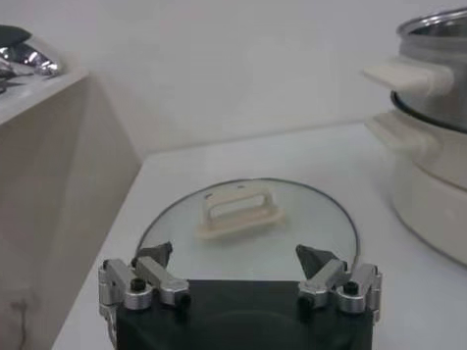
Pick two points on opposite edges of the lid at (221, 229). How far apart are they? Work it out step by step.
Actual size ~ 28.1 cm
Opposite edges: (148, 229), (354, 229)
Size in pixels = 354 - 148 = 206 px
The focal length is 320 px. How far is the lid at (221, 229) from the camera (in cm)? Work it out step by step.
Distance = focal length * actual size / size in pixels = 320 * 28.1 / 206 = 43.7 cm
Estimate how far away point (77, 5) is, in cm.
57.9
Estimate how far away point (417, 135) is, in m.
0.31
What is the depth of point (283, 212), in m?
0.41
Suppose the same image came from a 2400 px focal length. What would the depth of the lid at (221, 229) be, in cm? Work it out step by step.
Distance = focal length * actual size / size in pixels = 2400 * 28.1 / 206 = 327.4 cm
